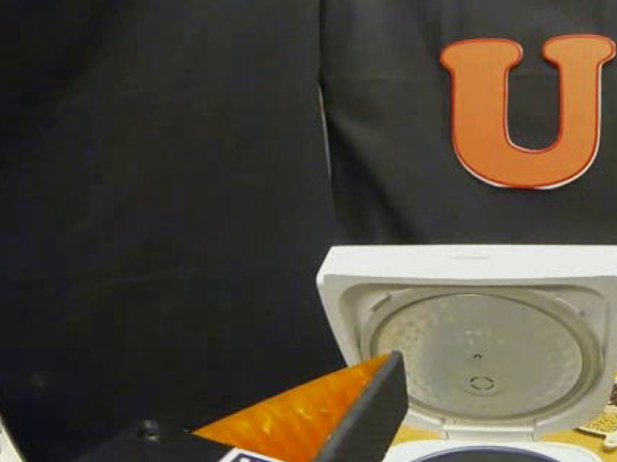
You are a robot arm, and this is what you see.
<question>How far are the surface at (237, 270) and the surface at (607, 92) from each other (inches)?</question>
<answer>28.1 in</answer>
<question>what is distance of the surface at (607, 92) to the camera
(Unit: inches)</question>
<answer>22.5 in</answer>
<question>Which of these is closer to the viewer: the surface at (463, 181) or the surface at (553, 290)?</question>
<answer>the surface at (553, 290)</answer>
<question>How far is the surface at (569, 88) to the surface at (463, 181) (inches)?</question>
<answer>10.4 in</answer>
<question>Which lies at a shorter distance from the camera: the surface at (604, 64) or the surface at (237, 270)?</question>
<answer>the surface at (604, 64)</answer>
<question>What distance is the surface at (206, 303) from the camera at (inches)?</question>
<answer>32.0 in</answer>
<question>How far away does the surface at (569, 88) sit from the point where this was shot (inches)?</question>
<answer>24.0 in</answer>
<question>Estimate the distance that separates the surface at (553, 290) and the surface at (206, 303). (Unit: inches)</question>
<answer>25.6 in</answer>
